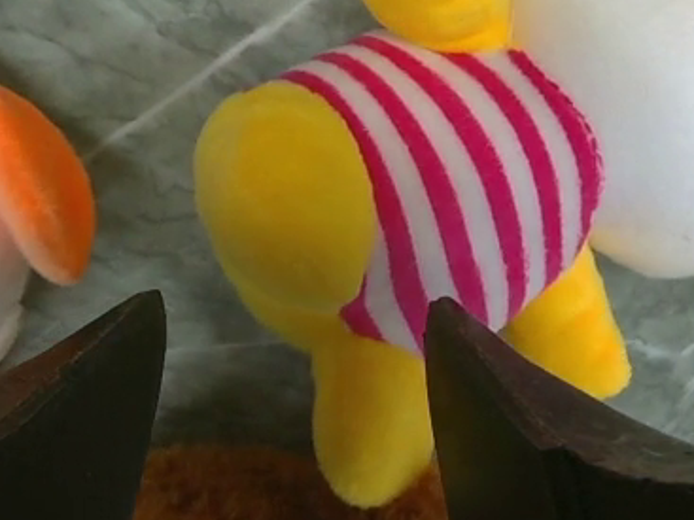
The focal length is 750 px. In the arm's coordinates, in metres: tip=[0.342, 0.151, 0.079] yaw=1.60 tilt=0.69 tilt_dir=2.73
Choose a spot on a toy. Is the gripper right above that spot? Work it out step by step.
Toy: at (619, 61)
Spot straight below the gripper: (290, 311)
Gap right in the image ~ 0.072 m
Gap up in the image ~ 0.048 m
Image right, in the arm's axes = (cos(yaw), sin(yaw)) = (cos(1.60), sin(1.60)) = (-0.029, 1.000)
Image up, in the arm's axes = (-sin(yaw), cos(yaw)) = (-1.000, -0.029)
Move = gap right * image right + gap up * image up = 0.072 * (-0.029, 1.000) + 0.048 * (-1.000, -0.029) = (-0.050, 0.071) m
New position = tip + move = (0.342, 0.151) + (-0.050, 0.071) = (0.292, 0.222) m
Length of the move = sqrt((-0.050)**2 + 0.071**2) = 0.087 m
Lined up (within 0.02 m)? 0.087 >= 0.02, so no
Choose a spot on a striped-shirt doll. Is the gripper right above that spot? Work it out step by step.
Striped-shirt doll: at (481, 157)
Spot straight below the gripper: (290, 311)
Gap right in the image ~ 0.040 m
Gap up in the image ~ 0.029 m
Image right, in the arm's axes = (cos(yaw), sin(yaw)) = (cos(1.60), sin(1.60)) = (-0.029, 1.000)
Image up, in the arm's axes = (-sin(yaw), cos(yaw)) = (-1.000, -0.029)
Move = gap right * image right + gap up * image up = 0.040 * (-0.029, 1.000) + 0.029 * (-1.000, -0.029) = (-0.030, 0.039) m
New position = tip + move = (0.342, 0.151) + (-0.030, 0.039) = (0.312, 0.190) m
Length of the move = sqrt((-0.030)**2 + 0.039**2) = 0.049 m
Lined up (within 0.02 m)? 0.049 >= 0.02, so no
